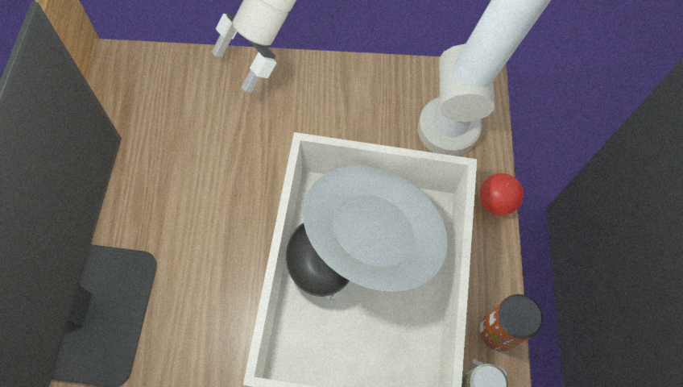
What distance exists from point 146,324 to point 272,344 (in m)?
0.207

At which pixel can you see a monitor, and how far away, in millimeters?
(60,224), 844 millimeters

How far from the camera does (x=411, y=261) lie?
3.087ft

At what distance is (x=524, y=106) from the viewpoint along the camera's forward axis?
2.094m

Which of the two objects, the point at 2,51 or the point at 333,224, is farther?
the point at 2,51

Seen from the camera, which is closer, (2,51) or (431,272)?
(431,272)

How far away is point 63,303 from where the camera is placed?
0.884 m

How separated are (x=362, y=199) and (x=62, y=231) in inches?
17.41

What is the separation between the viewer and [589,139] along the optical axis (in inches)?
80.78

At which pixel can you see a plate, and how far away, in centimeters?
(374, 228), 96.4 centimeters

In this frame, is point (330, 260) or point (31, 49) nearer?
point (31, 49)

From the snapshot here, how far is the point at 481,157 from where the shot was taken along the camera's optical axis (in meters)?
1.143

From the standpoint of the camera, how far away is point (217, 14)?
2199 mm

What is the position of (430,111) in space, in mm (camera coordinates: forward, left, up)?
(1136, -163, 149)

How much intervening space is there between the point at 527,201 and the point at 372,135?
0.973m

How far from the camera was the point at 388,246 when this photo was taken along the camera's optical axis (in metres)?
0.951

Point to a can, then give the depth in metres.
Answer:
[511, 322], 0.902 metres

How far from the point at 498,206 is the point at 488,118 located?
20.8cm

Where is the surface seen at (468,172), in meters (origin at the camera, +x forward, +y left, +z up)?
(0.996, -0.203, 0.033)

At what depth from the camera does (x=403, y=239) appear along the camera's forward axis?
0.968 metres
